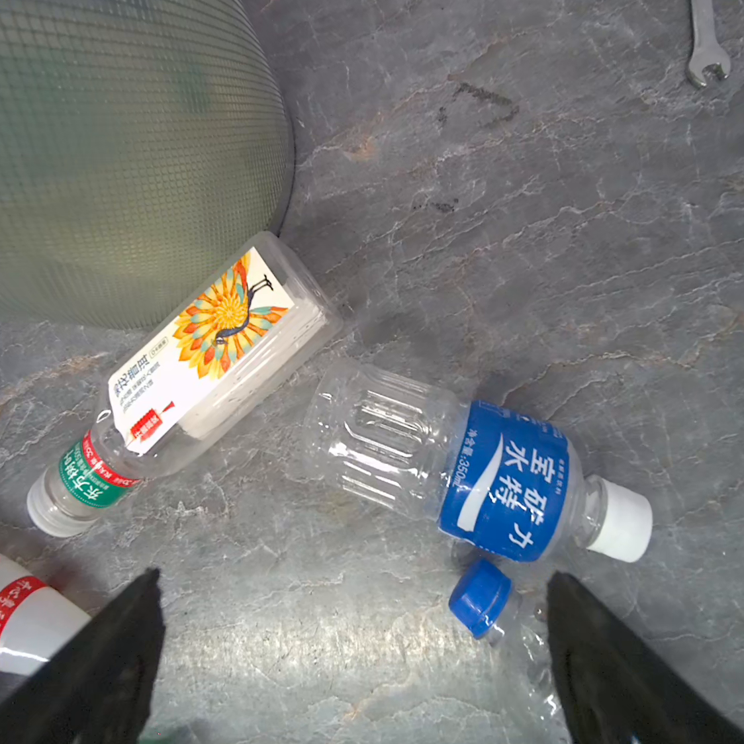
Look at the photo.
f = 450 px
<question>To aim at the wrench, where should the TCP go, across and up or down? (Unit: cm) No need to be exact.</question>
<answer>right by 21 cm, then up by 12 cm</answer>
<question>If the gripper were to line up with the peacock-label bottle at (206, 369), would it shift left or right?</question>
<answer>left</answer>
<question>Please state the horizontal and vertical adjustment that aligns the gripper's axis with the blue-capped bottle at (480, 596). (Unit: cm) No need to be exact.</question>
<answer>right by 6 cm, then down by 11 cm</answer>
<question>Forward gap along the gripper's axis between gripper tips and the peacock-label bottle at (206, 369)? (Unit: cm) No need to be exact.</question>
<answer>14 cm</answer>
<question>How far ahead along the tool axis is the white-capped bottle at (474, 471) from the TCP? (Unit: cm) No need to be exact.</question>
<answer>9 cm</answer>
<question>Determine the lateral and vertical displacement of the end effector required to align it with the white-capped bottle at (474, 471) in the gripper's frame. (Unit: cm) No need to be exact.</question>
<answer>right by 6 cm, then down by 5 cm</answer>
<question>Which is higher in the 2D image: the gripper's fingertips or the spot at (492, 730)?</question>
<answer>the gripper's fingertips</answer>
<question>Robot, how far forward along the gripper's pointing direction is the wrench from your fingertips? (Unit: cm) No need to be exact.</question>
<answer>25 cm</answer>
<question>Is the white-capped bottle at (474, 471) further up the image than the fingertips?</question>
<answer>yes</answer>
